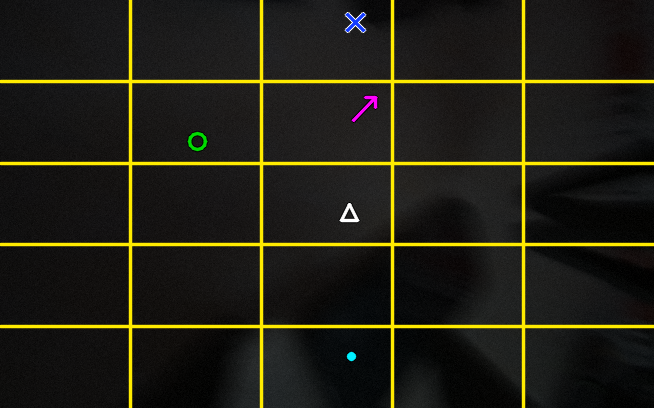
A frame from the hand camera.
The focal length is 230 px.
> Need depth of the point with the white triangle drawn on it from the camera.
0.127 m.
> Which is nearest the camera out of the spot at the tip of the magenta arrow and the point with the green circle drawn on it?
The point with the green circle drawn on it.
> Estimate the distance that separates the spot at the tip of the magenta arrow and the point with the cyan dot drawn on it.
0.134 m.
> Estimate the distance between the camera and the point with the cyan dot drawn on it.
0.120 m.
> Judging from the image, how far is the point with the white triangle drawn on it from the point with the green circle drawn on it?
0.077 m.
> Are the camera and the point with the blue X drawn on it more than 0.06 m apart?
Yes.
